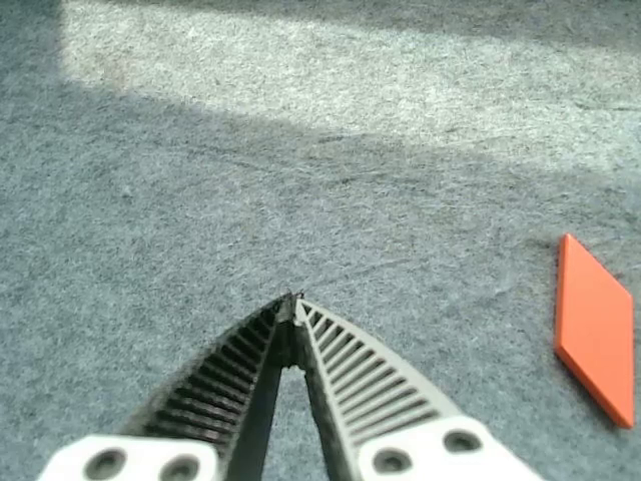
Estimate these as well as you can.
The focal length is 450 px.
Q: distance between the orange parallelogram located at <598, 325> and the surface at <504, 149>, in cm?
8.9 cm

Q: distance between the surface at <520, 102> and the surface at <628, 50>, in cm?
6.7 cm

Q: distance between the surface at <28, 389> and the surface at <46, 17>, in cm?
23.2 cm

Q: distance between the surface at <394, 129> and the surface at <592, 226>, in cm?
9.9 cm

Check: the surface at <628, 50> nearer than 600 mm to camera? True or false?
true

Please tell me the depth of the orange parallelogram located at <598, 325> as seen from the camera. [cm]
16.9 cm

